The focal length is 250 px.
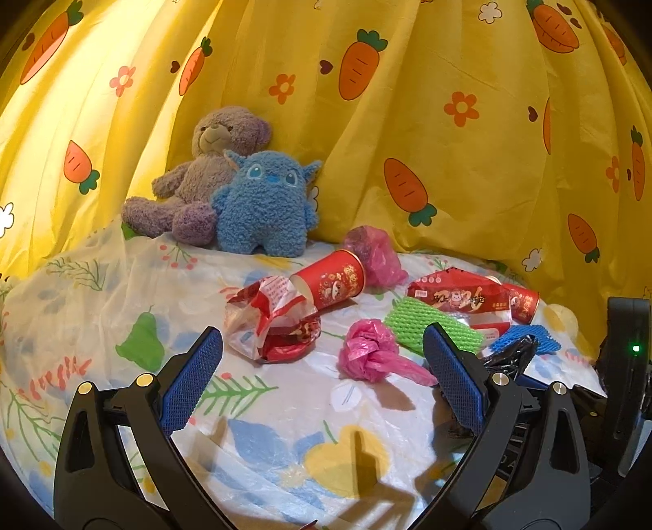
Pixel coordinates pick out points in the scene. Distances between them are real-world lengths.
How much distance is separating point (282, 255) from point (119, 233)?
305 mm

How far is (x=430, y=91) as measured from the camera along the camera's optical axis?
0.41 m

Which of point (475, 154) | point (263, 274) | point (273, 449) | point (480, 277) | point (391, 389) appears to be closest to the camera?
point (273, 449)

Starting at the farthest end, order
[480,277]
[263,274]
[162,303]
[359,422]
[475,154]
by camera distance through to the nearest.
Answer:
[475,154]
[263,274]
[480,277]
[162,303]
[359,422]

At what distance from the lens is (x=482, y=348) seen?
0.25 m

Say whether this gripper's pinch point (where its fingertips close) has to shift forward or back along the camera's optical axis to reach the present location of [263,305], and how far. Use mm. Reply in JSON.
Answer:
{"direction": "forward", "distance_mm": 77}

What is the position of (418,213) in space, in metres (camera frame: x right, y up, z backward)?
(0.217, 0.103, -0.524)

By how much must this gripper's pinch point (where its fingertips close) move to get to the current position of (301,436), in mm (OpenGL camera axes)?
(-16, -101, -25)

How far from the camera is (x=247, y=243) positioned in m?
0.42

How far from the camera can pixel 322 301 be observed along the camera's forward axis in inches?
11.67

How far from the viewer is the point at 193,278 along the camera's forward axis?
314 millimetres

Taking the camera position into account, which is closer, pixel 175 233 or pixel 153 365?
pixel 153 365

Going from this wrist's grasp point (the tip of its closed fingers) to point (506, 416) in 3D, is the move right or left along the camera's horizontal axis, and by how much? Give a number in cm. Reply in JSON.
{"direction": "right", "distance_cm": 5.4}

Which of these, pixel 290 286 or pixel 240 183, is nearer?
pixel 290 286

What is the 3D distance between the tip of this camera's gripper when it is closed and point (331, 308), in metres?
0.20

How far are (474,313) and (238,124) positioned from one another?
574 millimetres

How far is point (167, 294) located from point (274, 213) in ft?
0.73

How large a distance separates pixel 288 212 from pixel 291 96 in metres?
0.30

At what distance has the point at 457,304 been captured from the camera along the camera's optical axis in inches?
11.51

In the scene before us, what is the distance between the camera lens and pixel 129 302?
224mm

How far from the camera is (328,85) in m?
0.41

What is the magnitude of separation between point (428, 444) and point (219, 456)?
0.17 m

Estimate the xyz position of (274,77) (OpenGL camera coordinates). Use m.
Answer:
(-0.120, 0.454, -0.491)

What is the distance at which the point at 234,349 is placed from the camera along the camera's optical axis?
227 mm

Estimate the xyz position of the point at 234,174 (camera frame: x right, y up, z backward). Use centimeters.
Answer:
(-16.6, 16.1, -43.0)

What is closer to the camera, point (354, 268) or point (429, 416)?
point (429, 416)

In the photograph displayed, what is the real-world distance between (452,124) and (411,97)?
0.349ft
